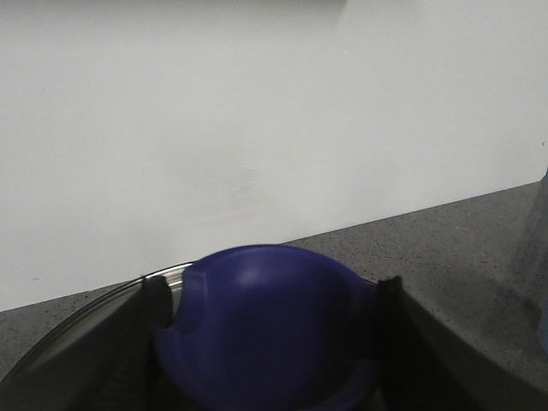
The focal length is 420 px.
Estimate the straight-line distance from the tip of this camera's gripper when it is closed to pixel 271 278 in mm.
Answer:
10

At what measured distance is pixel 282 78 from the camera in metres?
0.379

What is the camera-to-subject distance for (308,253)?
0.128 meters

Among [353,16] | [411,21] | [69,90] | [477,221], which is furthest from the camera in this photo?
[477,221]

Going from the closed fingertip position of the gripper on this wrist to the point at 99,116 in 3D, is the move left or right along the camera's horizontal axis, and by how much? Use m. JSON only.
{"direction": "left", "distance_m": 0.133}

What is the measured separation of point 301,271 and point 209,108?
0.261m

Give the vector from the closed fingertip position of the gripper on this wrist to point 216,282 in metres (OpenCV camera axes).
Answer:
(-0.016, -0.007, 0.003)

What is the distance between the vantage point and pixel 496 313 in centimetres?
39.1

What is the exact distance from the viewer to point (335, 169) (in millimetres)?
454

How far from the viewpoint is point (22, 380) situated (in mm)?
64

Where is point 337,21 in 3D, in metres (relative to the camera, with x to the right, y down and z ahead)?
(0.057, -0.149, 0.379)

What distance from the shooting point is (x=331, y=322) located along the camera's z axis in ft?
0.373

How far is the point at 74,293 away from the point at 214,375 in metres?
0.336

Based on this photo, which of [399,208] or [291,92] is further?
[399,208]

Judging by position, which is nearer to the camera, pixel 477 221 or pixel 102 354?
pixel 102 354

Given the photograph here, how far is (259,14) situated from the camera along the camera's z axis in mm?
346

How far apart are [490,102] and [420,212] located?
0.155m

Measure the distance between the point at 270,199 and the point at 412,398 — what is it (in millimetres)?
348

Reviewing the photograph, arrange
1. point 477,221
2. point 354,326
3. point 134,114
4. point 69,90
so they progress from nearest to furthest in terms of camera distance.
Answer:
point 354,326 < point 69,90 < point 134,114 < point 477,221

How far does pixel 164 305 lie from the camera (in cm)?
10.5

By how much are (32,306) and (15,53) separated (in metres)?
0.215

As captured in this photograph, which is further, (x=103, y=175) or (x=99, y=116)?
(x=103, y=175)

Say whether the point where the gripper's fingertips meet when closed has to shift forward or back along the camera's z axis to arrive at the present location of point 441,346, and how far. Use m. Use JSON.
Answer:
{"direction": "back", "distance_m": 0.034}

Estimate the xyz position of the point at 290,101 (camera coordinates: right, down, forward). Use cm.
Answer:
(1.5, -8.1, 39.3)

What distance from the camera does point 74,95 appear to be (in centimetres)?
31.1

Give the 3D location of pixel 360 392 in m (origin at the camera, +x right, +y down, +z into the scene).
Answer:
(0.018, 0.042, 0.087)
